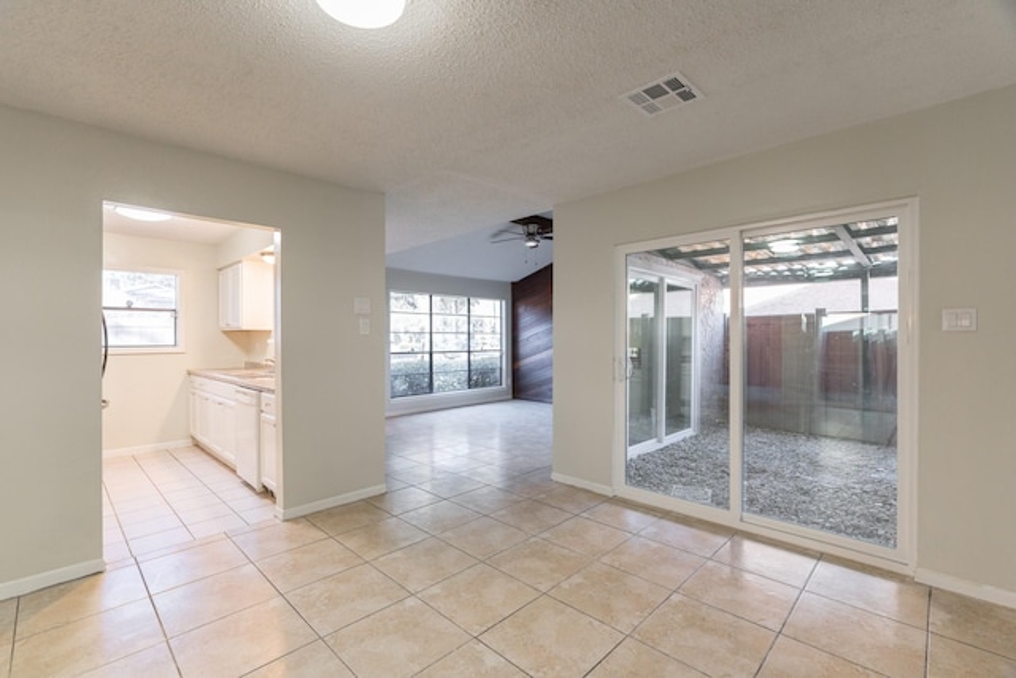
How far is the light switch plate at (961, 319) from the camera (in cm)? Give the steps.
Endpoints: (941, 319), (976, 319)
Physical span ~ 18.0 cm
Span in the image = 976 - 941 = 35 px
Focal length ~ 450 px
Distance from the camera = focal length * physical span / span in the image = 450 * 18.0 / 35 = 231.4 cm
